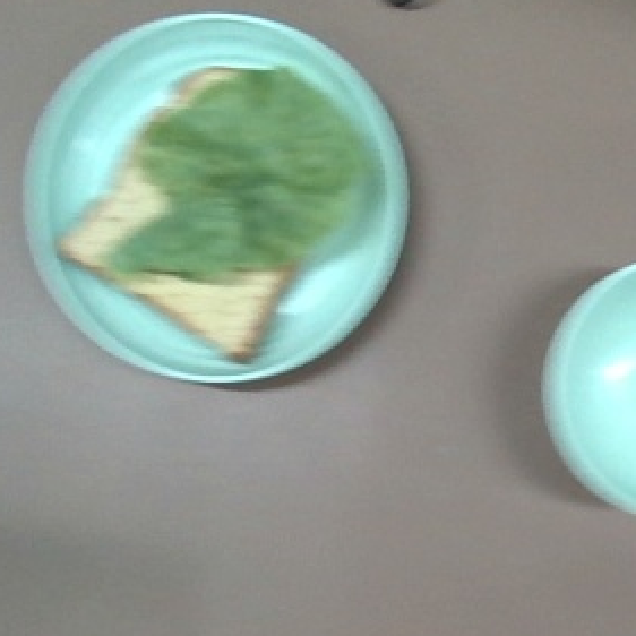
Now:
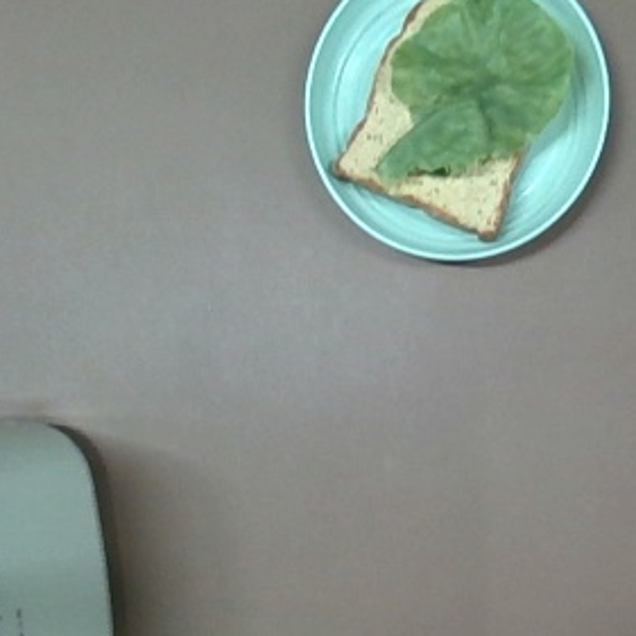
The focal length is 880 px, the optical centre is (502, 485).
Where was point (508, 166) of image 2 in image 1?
[270, 280]
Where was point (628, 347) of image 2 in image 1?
[389, 511]
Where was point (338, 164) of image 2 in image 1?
[62, 242]
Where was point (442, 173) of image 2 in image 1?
[183, 275]
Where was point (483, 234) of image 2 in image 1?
[231, 354]
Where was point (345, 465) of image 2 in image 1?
[27, 601]
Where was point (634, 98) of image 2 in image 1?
[436, 226]
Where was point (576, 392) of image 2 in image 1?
[320, 555]
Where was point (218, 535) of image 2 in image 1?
out of view
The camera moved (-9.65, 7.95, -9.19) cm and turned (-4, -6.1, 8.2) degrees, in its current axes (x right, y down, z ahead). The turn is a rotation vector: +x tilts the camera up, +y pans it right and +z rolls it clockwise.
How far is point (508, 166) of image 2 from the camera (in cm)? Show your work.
Match in image 1: (270, 280)
Lens distortion: small
With the camera's turn undone = (270, 280) rotated by (4, 6.1, -8.2) degrees = (334, 249)
Shift in x = 334 - 508 = -174 px
Pixels from centre = 334 - 502 = -168 px
Depth = (focal length * move right - pixels from centre * move ahead) / shift = (880 * (-9.65) - (-168) * (-9.19)) / (-174) = (-8492 - 1543.92) / (-174) = -10035.92 / (-174) = 57.7 cm
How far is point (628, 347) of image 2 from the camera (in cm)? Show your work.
Match in image 1: (389, 511)
Lens distortion: small
With the camera's turn undone = (389, 511) rotated by (4, 6.1, -8.2) degrees = (483, 459)
Shift in x = 483 - 628 = -145 px
Pixels from centre = 483 - 502 = -19 px
Depth = (focal length * move right - pixels from centre * move ahead) / shift = (880 * (-9.65) - (-19) * (-9.19)) / (-145) = (-8492 - 174.61) / (-145) = -8666.61 / (-145) = 59.8 cm
